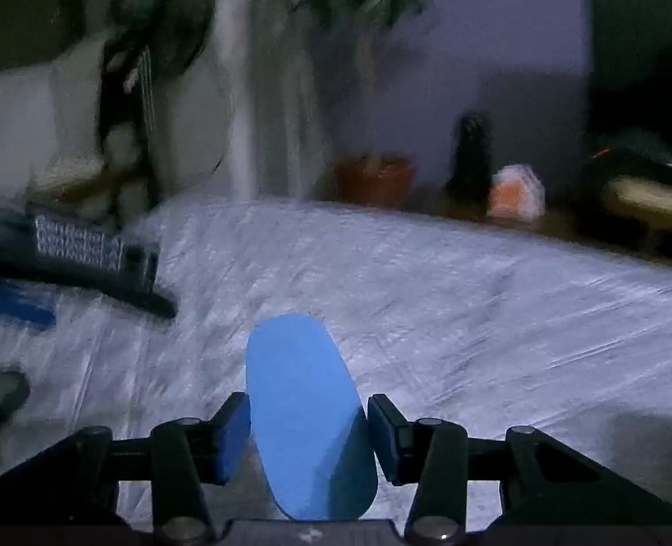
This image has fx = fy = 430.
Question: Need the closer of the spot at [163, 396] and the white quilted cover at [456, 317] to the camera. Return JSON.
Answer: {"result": "spot at [163, 396]"}

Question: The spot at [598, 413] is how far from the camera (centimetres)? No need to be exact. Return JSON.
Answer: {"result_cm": 25}

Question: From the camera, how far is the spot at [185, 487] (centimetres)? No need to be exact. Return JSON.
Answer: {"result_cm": 7}

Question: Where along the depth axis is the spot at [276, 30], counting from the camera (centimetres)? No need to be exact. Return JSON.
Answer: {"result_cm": 112}

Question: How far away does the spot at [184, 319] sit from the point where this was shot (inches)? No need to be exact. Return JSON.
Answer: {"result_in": 16}

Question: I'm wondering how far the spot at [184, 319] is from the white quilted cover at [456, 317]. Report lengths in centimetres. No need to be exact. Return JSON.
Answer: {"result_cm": 26}

